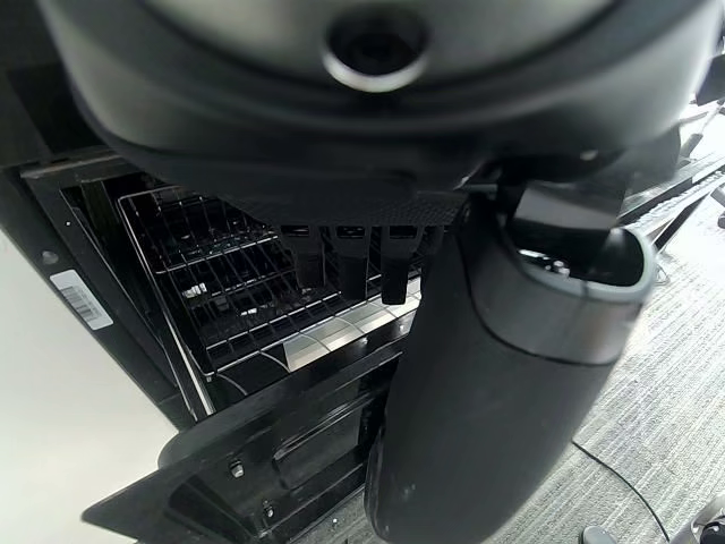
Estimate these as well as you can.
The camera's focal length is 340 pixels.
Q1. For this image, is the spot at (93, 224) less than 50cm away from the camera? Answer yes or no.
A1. Yes

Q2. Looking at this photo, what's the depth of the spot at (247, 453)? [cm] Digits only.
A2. 17.4

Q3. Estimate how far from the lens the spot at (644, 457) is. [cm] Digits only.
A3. 76.7

